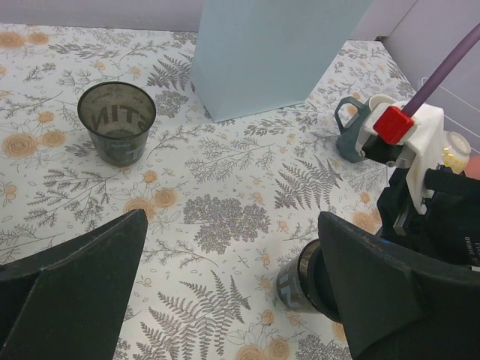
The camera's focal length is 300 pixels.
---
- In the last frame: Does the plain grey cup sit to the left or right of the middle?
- left
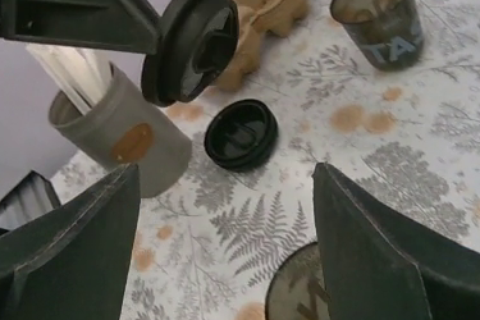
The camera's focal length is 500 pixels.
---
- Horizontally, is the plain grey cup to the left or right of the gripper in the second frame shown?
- left
